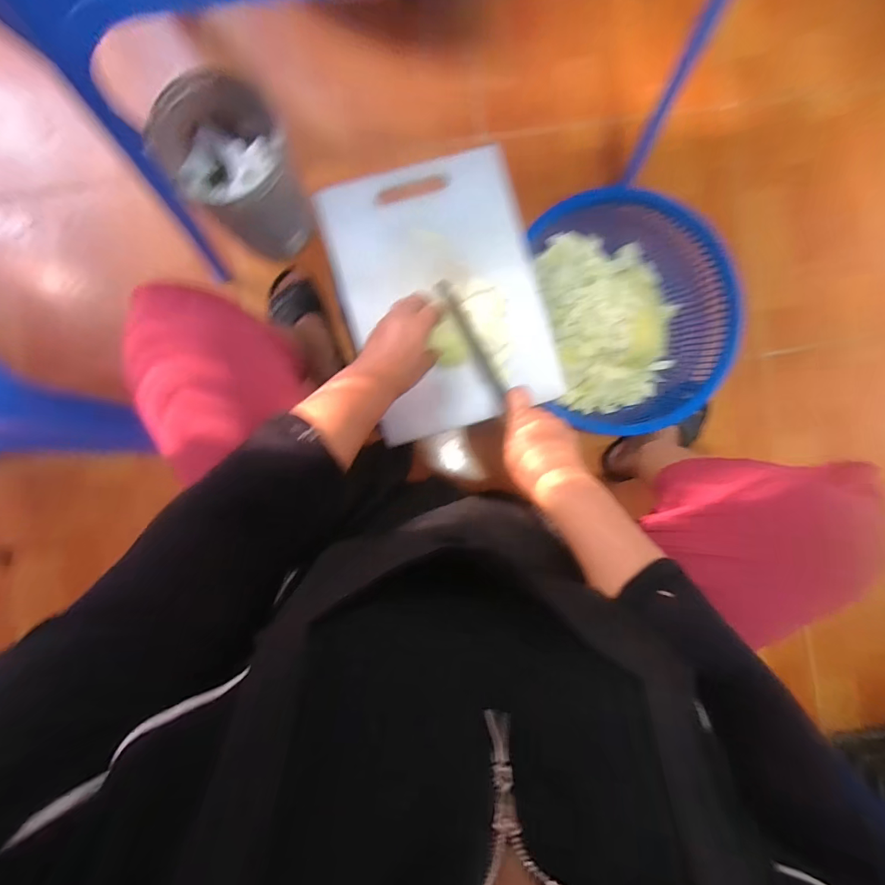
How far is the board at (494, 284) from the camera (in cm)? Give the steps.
Endpoints: (404, 166), (474, 425)
True size ~ 35.2 cm
Size in pixels = sqrt((474 - 404)**2 + (425 - 166)**2) = 268 px
Focal length ~ 420 px
Depth = focal length * true size / size in pixels = 420 * 35.2 / 268 = 55.2 cm
